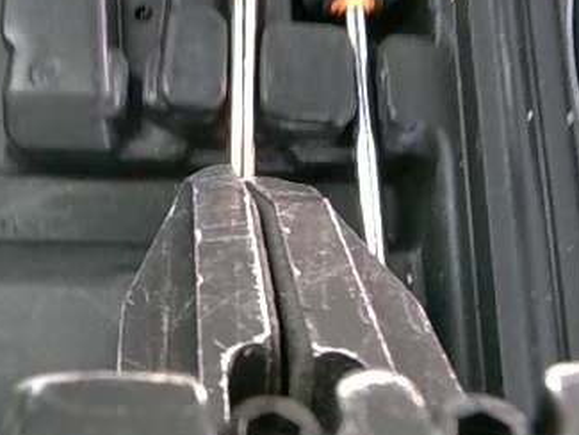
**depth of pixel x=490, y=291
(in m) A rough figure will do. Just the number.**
0.13

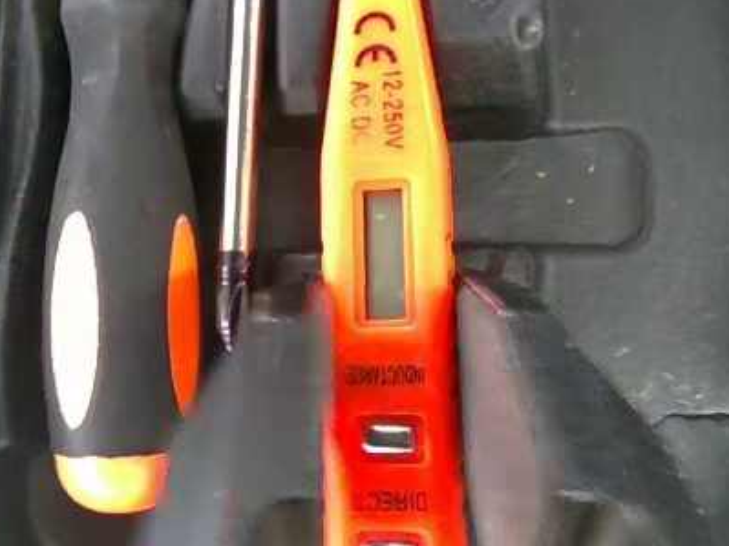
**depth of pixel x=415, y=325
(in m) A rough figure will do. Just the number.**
0.12

